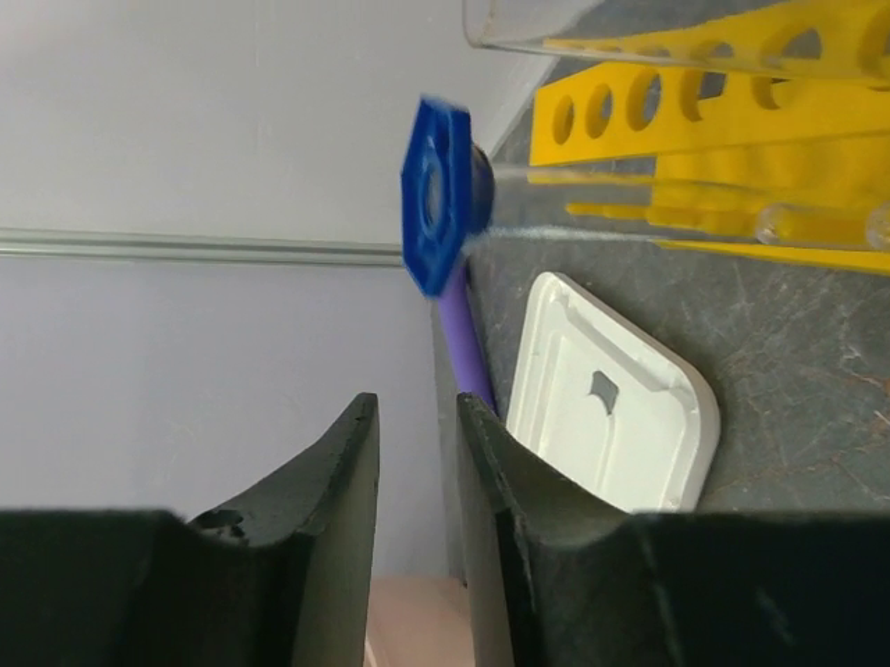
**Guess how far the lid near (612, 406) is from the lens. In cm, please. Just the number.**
39.7

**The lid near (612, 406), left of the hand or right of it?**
right

